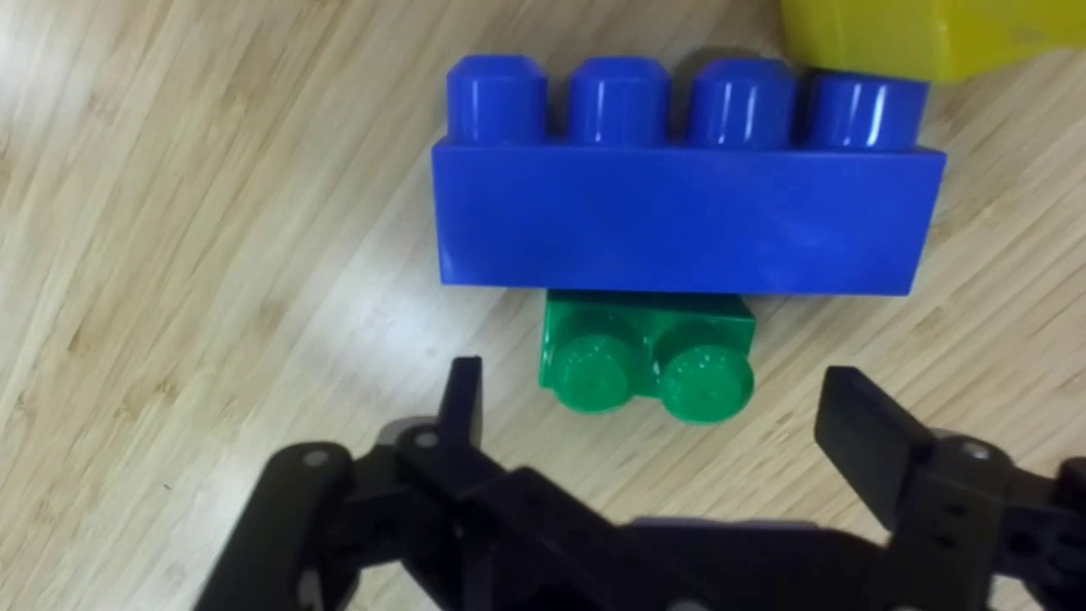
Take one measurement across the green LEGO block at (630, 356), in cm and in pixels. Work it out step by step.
Physical size ~ 5.7 cm
Endpoints: (540, 354), (747, 360)
Apparent size = sqrt((747 - 540)**2 + (360 - 354)**2) = 207 px
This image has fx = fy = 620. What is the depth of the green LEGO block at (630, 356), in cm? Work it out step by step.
Depth = focal length * physical size / apparent size = 620 * 5.7 / 207 = 17.1 cm
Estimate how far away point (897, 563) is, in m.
0.078
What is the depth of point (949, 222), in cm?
18.7
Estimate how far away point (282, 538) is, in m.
0.088
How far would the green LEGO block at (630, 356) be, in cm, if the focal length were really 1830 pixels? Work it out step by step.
Depth = focal length * physical size / apparent size = 1830 * 5.7 / 207 = 50.4 cm
